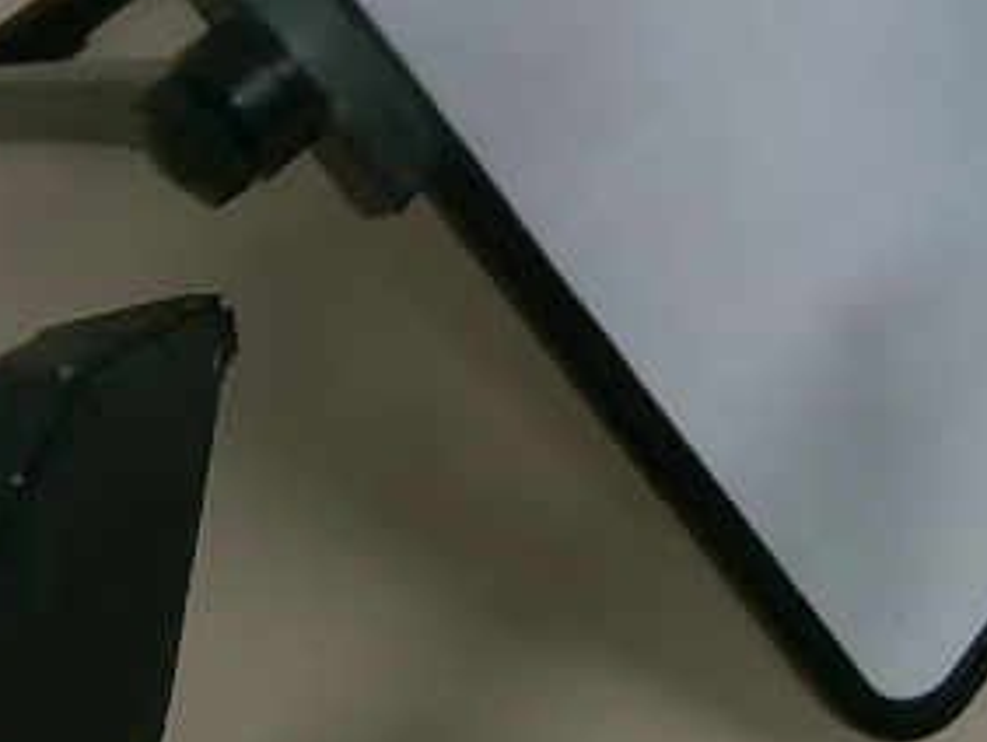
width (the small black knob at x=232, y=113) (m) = 0.012
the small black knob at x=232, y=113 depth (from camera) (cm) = 9.5
